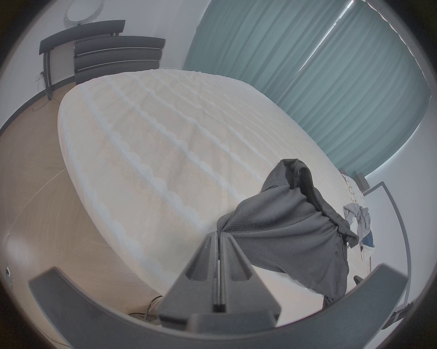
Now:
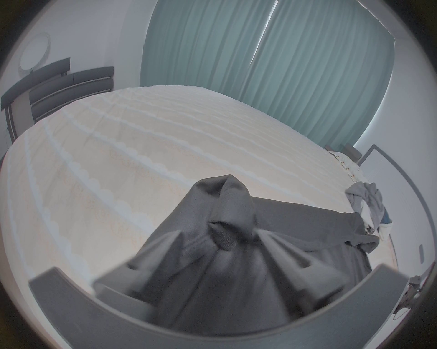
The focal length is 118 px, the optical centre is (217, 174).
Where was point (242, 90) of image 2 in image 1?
[282, 96]
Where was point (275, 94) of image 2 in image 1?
[310, 109]
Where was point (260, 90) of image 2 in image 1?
[298, 101]
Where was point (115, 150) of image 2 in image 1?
[229, 131]
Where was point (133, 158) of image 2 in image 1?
[241, 139]
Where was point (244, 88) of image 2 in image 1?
[285, 95]
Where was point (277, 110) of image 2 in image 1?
[308, 123]
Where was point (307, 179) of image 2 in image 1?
[320, 184]
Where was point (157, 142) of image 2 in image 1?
[249, 133]
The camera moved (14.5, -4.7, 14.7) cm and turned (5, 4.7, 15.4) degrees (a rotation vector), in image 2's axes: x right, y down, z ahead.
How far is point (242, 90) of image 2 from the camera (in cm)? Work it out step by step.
Match in image 1: (282, 96)
Lens distortion: too large to triangulate
Estimated depth ≈ 117.6 cm
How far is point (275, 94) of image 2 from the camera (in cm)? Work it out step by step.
Match in image 1: (310, 109)
Lens distortion: too large to triangulate
Estimated depth ≈ 108.8 cm
